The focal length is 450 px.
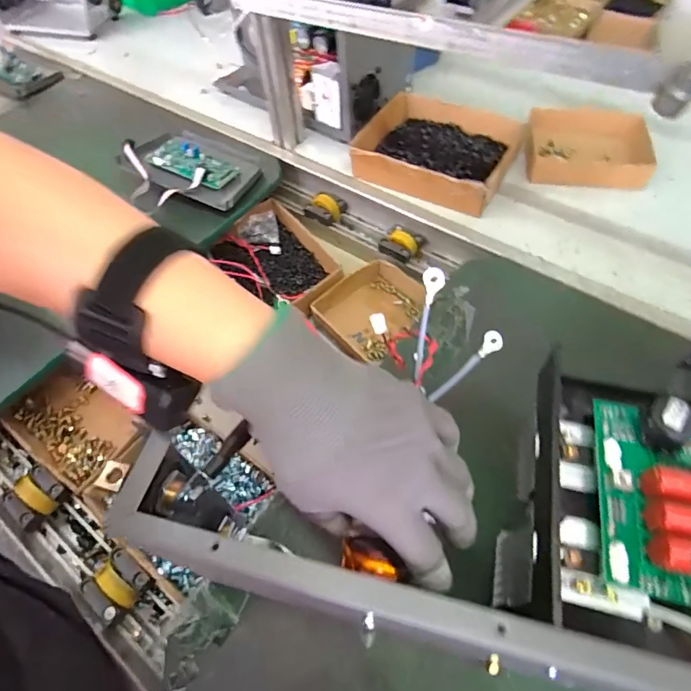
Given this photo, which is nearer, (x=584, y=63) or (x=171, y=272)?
(x=171, y=272)

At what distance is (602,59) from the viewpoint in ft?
1.315

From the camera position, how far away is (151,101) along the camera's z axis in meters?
0.950

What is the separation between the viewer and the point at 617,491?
27.1cm

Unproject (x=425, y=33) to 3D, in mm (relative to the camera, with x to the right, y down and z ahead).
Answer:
(86, -335, 488)

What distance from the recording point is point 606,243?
62.2 centimetres

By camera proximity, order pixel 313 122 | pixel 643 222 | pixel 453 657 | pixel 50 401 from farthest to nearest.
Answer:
pixel 313 122 → pixel 643 222 → pixel 50 401 → pixel 453 657

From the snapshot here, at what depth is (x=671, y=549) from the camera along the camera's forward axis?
0.238 metres

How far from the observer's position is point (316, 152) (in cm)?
82.1

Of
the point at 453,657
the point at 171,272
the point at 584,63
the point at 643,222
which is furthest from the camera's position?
the point at 643,222

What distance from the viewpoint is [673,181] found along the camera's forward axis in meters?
0.699

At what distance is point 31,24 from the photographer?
3.643ft

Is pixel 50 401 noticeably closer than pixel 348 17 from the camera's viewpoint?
No

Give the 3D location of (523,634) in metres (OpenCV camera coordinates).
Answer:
(0.082, 0.133, 0.210)

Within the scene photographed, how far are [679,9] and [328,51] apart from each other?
1080 mm

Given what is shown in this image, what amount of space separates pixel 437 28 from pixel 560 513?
48.2 cm

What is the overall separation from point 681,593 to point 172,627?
37.8 cm

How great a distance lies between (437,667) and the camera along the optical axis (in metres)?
0.364

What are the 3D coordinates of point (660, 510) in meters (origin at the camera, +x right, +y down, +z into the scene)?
(0.173, 0.091, 0.251)

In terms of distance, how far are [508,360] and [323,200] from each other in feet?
1.333

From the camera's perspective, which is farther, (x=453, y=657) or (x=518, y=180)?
(x=518, y=180)

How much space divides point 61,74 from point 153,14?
0.323 meters

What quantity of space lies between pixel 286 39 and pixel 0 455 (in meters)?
0.779
